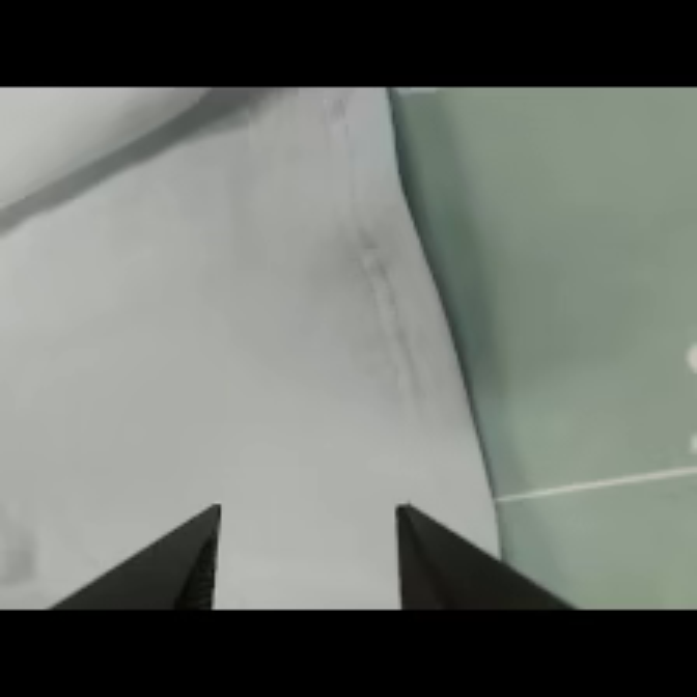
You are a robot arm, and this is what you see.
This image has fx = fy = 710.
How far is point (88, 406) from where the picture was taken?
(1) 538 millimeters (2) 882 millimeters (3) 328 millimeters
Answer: (3)
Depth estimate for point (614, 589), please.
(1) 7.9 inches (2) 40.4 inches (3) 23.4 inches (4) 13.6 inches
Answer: (1)
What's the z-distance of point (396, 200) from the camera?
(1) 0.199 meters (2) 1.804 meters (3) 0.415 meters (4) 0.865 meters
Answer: (1)
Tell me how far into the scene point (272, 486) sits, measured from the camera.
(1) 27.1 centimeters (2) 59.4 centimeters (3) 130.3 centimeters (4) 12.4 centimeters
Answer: (1)
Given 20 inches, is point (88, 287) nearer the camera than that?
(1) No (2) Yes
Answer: (2)
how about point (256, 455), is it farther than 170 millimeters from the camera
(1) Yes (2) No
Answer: (1)
